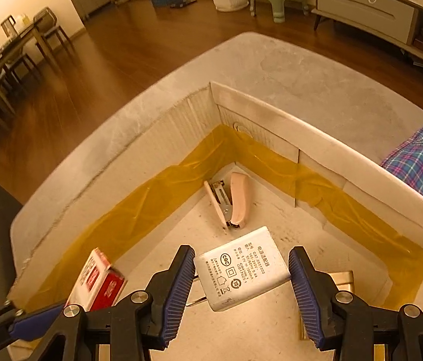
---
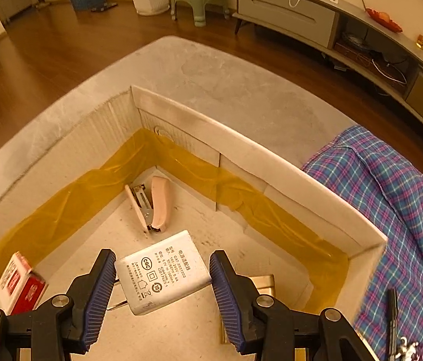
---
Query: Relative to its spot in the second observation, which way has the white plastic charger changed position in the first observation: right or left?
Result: right
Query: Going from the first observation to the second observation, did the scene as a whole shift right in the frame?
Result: no
